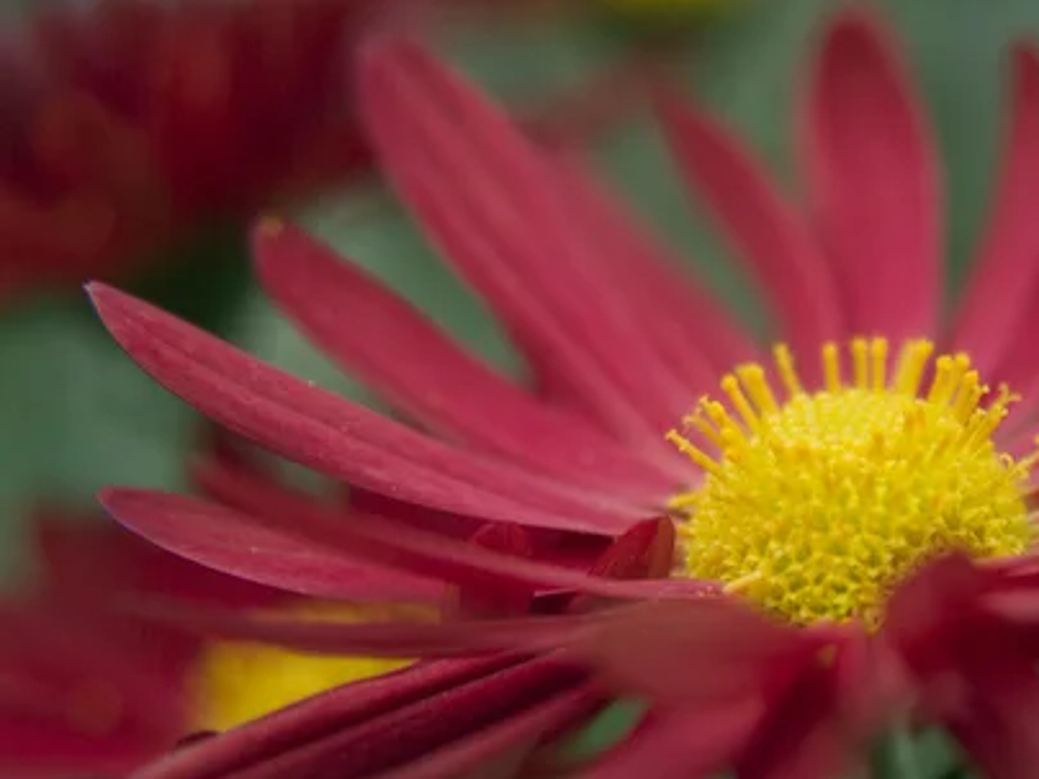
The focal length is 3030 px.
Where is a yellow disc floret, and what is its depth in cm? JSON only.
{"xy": [849, 479], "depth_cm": 13.2}
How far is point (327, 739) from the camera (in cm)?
10.8
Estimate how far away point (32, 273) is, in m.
0.162
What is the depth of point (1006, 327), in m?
0.151
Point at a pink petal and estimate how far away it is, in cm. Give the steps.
Position in the image: (335, 425)
Edge pixels: (99, 312), (613, 528)
Apparent size = √((613 - 99)² + (528 - 312)²) = 558 px
Real size ≈ 2.3 cm
Depth = focal length × real size / apparent size = 3030 × 2.3 / 558 = 12.5 cm
